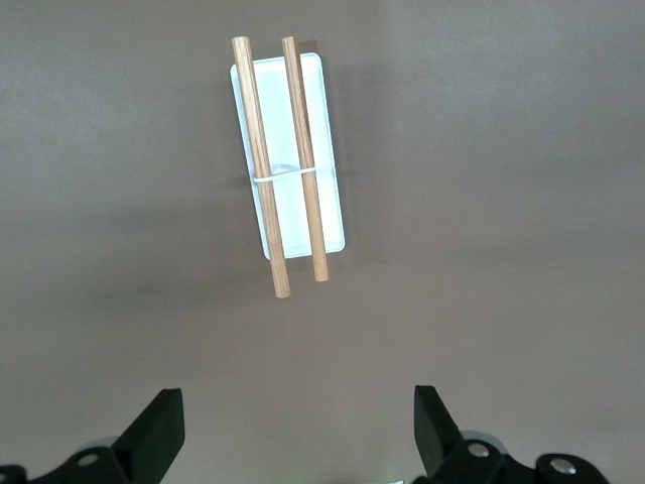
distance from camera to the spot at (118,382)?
56.0 centimeters

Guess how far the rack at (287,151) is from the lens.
46.8 centimeters

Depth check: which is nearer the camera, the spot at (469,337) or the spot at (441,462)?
the spot at (441,462)

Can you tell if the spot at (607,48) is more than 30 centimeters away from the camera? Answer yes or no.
yes

